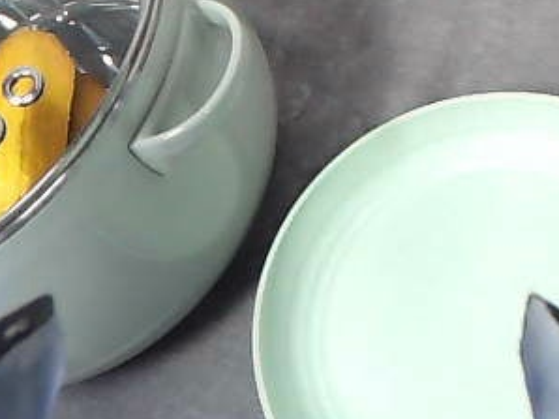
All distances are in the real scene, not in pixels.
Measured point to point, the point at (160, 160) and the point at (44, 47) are 154 millimetres apart.
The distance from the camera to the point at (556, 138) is 375 millimetres.
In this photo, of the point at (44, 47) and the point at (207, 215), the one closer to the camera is the point at (207, 215).
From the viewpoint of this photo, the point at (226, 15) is 344 millimetres away.
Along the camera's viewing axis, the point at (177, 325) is 439 millimetres out.
